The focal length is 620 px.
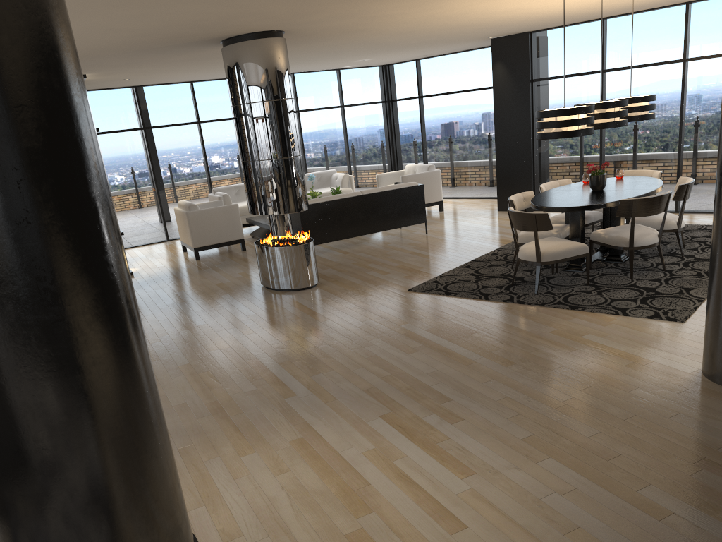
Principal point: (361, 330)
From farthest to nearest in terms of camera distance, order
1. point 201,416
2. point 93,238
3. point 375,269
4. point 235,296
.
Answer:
point 375,269, point 235,296, point 201,416, point 93,238

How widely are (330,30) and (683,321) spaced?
15.5ft

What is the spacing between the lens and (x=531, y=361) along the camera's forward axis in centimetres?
456

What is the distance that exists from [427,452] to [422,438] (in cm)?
16

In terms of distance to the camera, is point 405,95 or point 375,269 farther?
point 405,95

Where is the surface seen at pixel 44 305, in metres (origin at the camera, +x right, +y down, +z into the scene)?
(-0.99, -0.08, 1.95)

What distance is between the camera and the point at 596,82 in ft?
30.0

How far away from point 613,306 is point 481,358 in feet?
5.05

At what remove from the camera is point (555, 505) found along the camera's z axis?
294 centimetres

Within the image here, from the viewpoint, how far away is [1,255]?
188 cm

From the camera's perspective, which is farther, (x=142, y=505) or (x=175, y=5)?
(x=175, y=5)

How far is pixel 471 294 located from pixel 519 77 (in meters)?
5.22

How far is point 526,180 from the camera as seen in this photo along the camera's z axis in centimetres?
1024

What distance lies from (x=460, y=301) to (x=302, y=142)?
7493 mm

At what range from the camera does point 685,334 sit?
4.71 metres

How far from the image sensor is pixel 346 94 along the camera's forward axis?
1263 centimetres

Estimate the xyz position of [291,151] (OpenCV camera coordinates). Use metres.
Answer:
(-0.75, -1.93, 6.71)

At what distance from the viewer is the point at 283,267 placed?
280 inches

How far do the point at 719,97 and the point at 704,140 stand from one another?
22.0 inches

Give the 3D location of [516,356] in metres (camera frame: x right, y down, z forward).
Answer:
(1.17, 0.20, 4.67)

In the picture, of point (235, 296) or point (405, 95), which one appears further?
point (405, 95)

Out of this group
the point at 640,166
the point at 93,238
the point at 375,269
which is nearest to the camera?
the point at 93,238

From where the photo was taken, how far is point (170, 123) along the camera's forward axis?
11.3 meters
